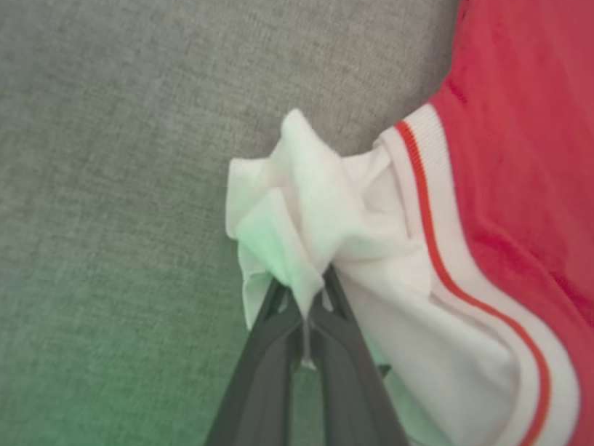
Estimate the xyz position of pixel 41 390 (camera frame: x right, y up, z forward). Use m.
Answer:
(-0.061, -0.040, 0.086)

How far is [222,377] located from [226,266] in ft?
0.100

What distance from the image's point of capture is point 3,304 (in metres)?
0.083

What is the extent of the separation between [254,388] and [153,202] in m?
0.056

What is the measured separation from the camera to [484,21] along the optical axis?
121 millimetres

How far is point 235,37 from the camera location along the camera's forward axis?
0.098 meters

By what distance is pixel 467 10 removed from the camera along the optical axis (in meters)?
0.121

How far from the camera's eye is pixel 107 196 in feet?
0.300

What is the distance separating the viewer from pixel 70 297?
8.8 centimetres

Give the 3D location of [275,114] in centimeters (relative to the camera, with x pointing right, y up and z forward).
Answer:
(-0.6, 3.2, 10.2)

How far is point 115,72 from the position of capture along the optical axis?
0.293ft

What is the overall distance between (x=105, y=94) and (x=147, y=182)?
24 mm

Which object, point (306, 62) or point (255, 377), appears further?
point (306, 62)

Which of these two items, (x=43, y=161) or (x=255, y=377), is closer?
(x=255, y=377)

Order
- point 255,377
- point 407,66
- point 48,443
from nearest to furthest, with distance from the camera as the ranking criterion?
1. point 255,377
2. point 48,443
3. point 407,66

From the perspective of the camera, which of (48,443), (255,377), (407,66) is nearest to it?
(255,377)

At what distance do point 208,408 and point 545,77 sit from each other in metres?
0.164

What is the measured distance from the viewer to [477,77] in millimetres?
117

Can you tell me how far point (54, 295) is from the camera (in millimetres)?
87

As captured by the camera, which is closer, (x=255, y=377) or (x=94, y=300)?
(x=255, y=377)

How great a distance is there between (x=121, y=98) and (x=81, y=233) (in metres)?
0.036

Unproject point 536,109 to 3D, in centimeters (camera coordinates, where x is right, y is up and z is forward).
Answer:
(9.2, 4.3, 12.8)

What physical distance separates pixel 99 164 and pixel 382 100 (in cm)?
8.5
